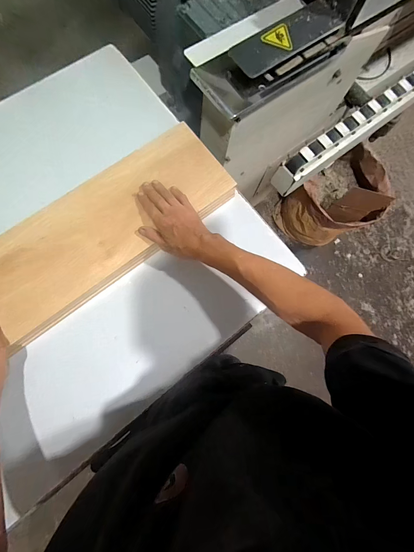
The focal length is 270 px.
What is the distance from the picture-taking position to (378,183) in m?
1.047

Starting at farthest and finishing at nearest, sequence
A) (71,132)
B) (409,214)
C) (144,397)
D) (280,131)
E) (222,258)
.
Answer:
(409,214) → (280,131) → (71,132) → (144,397) → (222,258)

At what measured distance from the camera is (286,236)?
151.1cm

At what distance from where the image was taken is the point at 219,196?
523 mm

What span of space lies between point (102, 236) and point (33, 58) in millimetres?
2021

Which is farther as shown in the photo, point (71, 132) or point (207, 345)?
point (71, 132)

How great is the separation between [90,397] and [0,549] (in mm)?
194

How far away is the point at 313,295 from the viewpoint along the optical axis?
0.371 meters

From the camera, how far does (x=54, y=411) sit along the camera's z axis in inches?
18.08

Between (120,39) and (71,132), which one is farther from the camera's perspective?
(120,39)

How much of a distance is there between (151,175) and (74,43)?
6.360ft

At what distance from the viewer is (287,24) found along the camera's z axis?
0.528m

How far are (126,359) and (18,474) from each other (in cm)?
25.1

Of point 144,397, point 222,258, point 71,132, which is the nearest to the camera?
point 222,258

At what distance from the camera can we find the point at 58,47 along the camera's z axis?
1721mm

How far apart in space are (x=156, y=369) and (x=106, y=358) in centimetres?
9.3

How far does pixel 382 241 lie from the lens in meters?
1.567

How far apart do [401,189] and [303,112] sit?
1.268m

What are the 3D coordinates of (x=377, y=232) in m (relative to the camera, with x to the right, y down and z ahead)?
(0.997, -0.256, 1.566)

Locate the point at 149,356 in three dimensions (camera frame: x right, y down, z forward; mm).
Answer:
(-108, 150, 499)

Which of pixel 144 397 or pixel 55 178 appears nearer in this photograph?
pixel 144 397

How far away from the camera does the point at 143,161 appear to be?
50.9 cm

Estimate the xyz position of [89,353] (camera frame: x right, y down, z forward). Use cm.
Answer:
(-21.3, 14.1, 48.6)
